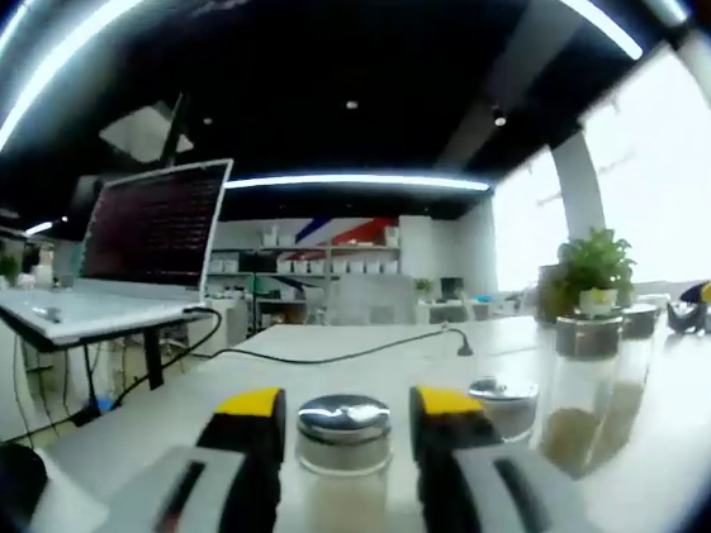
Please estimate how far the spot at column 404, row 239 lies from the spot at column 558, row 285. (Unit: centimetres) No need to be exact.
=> Around 453 cm, point to point.
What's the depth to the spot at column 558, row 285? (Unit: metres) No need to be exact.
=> About 0.82 m.
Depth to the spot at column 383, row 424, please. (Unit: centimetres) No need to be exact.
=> Maybe 10 cm.
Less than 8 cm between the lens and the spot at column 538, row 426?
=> no
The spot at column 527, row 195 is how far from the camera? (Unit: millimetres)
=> Around 3097 mm.
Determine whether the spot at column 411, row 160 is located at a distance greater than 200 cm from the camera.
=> yes
